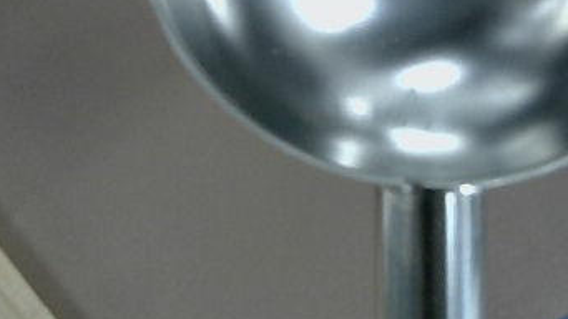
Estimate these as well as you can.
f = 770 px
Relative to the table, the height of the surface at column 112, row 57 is 0.0 inches.
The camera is 12.8 inches above the table.
